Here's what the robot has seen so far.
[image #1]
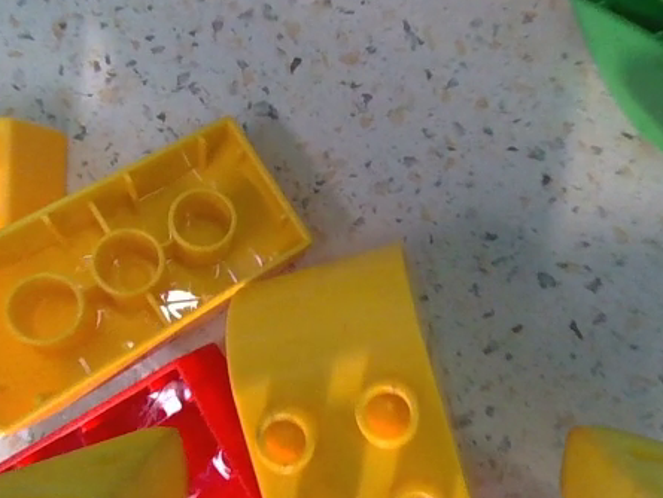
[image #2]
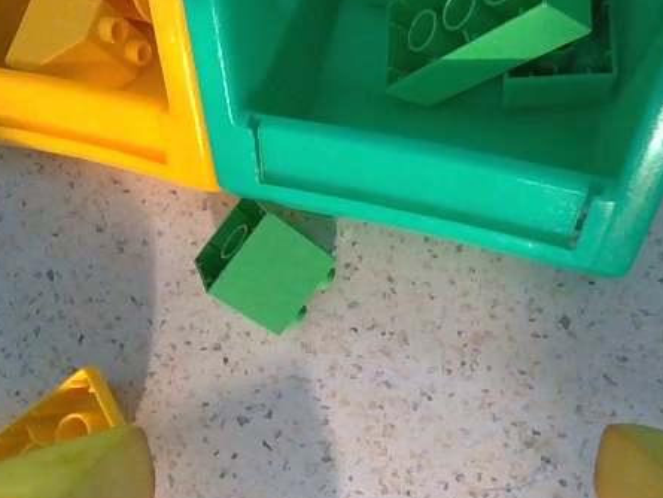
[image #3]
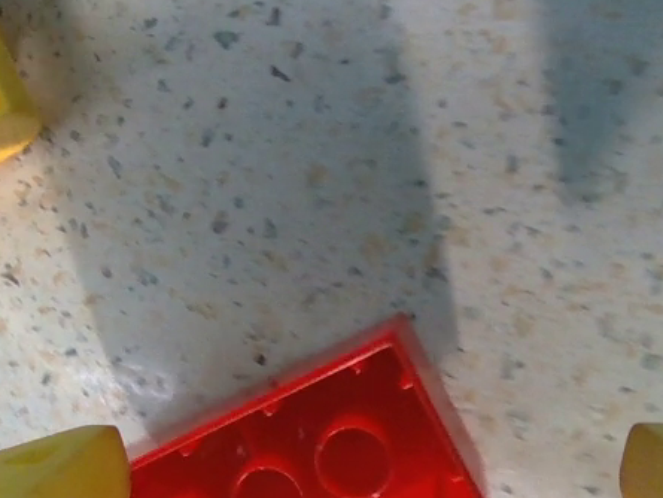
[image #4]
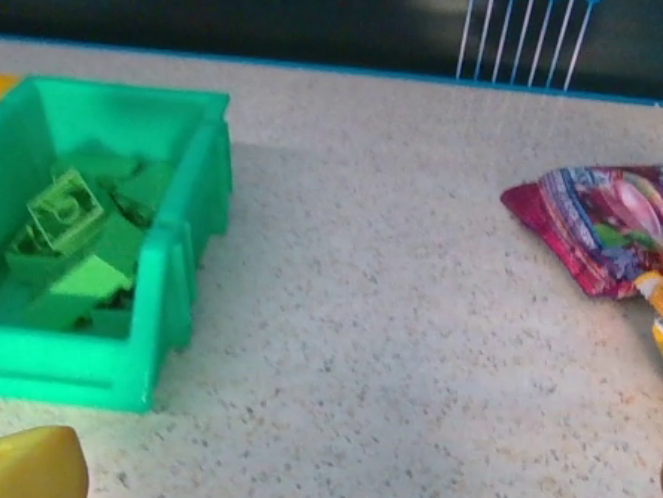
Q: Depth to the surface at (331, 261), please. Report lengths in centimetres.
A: 35.3 cm
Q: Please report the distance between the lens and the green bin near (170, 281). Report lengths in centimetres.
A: 25.1 cm
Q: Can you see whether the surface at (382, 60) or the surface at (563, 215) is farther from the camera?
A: The surface at (382, 60)
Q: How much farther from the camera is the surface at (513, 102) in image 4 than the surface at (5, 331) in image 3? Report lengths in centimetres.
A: 40.0 cm
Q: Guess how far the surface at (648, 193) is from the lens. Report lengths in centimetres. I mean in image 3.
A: 10.0 cm
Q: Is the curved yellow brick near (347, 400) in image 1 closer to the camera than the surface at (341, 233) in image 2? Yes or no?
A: Yes
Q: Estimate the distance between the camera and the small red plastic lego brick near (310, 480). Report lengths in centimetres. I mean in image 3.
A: 9.8 cm
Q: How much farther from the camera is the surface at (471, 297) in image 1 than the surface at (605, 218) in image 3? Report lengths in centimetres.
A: 2.2 cm
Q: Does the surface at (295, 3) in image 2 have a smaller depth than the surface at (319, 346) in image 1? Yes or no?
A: No
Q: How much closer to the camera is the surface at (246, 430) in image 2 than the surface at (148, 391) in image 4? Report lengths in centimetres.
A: 4.0 cm
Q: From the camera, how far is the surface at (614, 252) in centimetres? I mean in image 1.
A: 11.8 cm
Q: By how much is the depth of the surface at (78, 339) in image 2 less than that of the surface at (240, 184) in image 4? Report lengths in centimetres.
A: 18.6 cm
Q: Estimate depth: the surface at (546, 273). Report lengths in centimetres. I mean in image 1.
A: 12.1 cm
